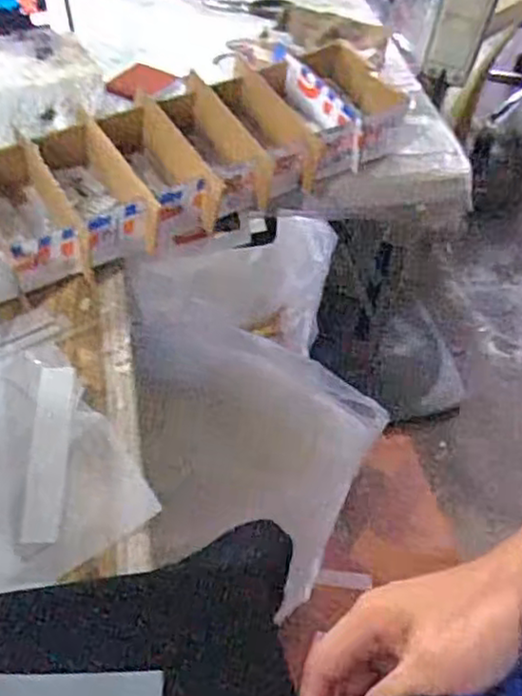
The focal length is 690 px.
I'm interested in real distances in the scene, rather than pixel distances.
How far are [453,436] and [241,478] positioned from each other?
26.30 inches

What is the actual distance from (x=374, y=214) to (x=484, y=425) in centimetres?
89.2

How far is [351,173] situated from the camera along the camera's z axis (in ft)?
3.054

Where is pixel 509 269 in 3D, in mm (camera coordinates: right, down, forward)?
(744, -236, 2123)

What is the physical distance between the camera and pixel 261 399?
116.9 centimetres

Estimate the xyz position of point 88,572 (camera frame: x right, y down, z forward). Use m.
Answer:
(-0.146, 0.191, 0.586)

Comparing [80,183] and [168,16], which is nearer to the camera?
[80,183]

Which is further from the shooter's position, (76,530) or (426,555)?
(426,555)

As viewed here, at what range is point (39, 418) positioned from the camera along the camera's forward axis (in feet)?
2.211

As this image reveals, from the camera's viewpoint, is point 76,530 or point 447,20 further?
point 447,20

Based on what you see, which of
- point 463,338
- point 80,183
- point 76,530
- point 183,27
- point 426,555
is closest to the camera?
point 76,530

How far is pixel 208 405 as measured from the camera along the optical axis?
3.938 ft

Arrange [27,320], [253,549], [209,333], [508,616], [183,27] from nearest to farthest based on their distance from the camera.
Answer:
[508,616] < [253,549] < [27,320] < [209,333] < [183,27]

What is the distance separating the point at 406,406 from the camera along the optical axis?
66.06 inches

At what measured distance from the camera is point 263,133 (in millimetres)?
941

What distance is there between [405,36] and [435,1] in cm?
13.8

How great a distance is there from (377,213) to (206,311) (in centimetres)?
46.2

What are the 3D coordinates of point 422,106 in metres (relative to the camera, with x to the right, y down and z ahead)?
(0.243, -0.364, 1.053)

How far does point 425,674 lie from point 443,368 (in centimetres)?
151.9

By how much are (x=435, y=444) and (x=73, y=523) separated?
1181 mm

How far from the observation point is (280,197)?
36.20 inches

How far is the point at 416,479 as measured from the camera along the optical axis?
1572 mm

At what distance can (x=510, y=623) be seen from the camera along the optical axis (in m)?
0.348
